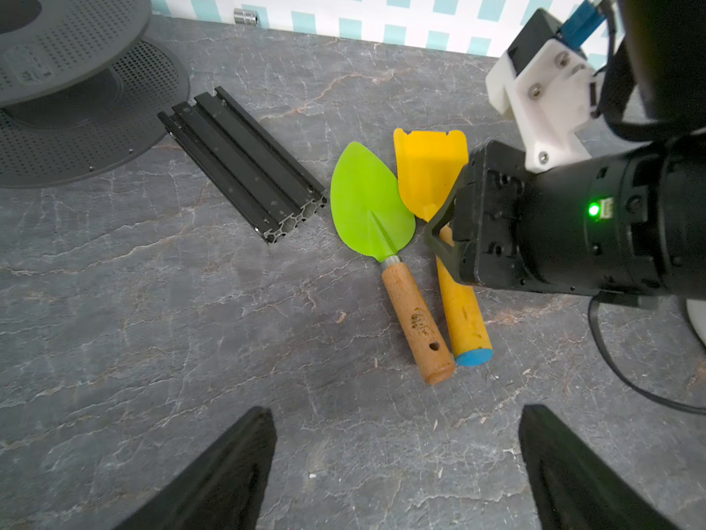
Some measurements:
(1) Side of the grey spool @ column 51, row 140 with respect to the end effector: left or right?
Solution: left
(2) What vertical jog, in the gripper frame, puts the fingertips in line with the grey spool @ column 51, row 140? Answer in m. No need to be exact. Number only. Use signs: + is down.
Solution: -0.06
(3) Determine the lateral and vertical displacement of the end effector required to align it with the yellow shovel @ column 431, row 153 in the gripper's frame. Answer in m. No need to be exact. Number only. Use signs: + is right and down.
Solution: [0.04, -0.04]
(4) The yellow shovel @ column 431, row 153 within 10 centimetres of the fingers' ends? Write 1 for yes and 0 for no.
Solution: 0
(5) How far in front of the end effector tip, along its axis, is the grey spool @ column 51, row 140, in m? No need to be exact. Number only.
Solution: 0.20
